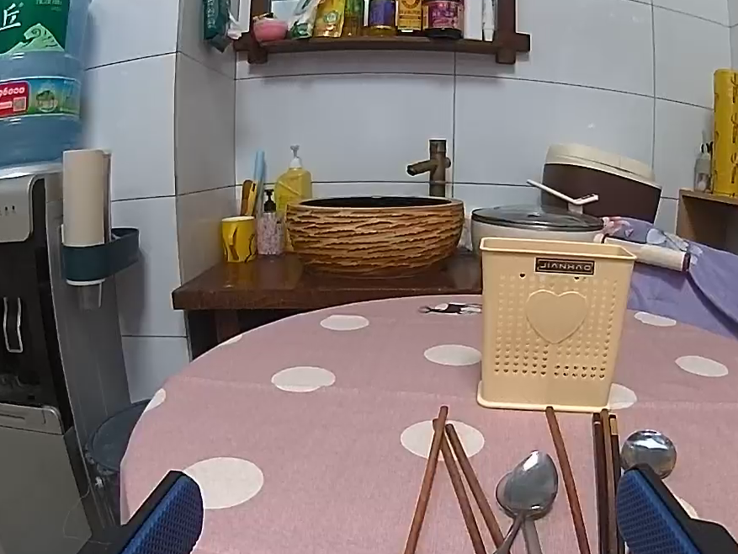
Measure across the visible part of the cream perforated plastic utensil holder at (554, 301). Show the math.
Actual size: about 13.0 cm
Opposite edges: (483, 321), (621, 328)
Size in the image = sqrt((621 - 483)^2 + (328 - 321)^2) = 138 px
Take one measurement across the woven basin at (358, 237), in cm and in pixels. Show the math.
Actual size: about 34.8 cm
Opposite edges: (288, 234), (459, 237)
Size in the image = sqrt((459 - 288)^2 + (237 - 234)^2) = 171 px
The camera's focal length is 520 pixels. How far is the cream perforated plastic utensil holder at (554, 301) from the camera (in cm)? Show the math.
Depth = focal length * actual size / size in the image = 520 * 13.0 / 138 = 49.0 cm
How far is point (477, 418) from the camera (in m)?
0.47
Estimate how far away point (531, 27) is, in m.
1.23
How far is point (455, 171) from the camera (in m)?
1.34
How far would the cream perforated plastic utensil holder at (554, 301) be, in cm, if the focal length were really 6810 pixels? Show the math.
Depth = focal length * actual size / size in the image = 6810 * 13.0 / 138 = 641.5 cm
